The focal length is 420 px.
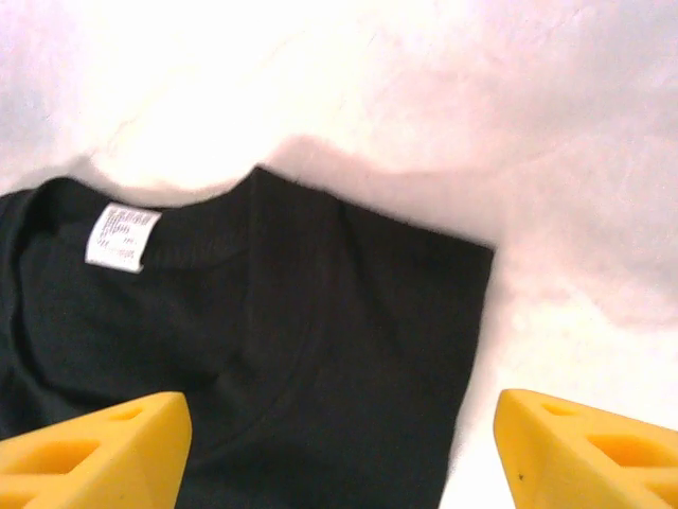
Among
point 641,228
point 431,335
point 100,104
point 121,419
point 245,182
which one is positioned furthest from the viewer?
point 100,104

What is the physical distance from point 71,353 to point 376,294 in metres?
0.147

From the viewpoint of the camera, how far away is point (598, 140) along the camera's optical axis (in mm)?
123

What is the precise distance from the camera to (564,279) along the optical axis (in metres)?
0.129

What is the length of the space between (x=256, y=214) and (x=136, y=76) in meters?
0.109

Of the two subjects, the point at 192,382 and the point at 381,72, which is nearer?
the point at 381,72

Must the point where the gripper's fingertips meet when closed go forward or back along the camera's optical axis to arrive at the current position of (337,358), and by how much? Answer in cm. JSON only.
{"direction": "forward", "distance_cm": 6.6}

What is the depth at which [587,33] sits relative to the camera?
0.123 metres

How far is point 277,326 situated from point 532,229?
0.316 ft

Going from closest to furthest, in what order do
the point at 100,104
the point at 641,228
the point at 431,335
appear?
the point at 641,228 < the point at 431,335 < the point at 100,104

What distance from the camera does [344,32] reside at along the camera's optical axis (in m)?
0.156

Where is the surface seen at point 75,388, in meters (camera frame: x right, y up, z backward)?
(-0.120, -0.062, -0.192)

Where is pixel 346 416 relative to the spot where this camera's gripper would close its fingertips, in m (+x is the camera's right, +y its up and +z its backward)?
(0.003, -0.025, -0.064)

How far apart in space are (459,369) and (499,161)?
7.0 centimetres

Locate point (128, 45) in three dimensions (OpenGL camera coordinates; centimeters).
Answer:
(-10.3, 10.5, -20.6)

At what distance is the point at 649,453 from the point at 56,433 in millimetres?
100

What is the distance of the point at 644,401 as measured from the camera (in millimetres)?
122

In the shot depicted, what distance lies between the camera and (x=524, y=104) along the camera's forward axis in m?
0.131

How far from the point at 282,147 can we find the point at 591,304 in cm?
12.4

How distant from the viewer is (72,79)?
0.743 ft

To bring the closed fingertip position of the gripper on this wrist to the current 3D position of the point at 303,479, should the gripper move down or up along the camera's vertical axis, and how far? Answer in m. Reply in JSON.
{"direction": "down", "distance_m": 0.052}

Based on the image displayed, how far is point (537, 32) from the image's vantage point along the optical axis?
0.421 ft

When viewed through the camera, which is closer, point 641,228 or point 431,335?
point 641,228

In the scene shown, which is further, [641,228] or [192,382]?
[192,382]

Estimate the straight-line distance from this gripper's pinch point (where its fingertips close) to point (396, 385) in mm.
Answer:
61

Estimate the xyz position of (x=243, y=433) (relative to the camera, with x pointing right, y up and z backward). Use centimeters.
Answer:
(-3.6, -7.0, -16.3)

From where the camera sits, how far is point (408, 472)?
148 millimetres
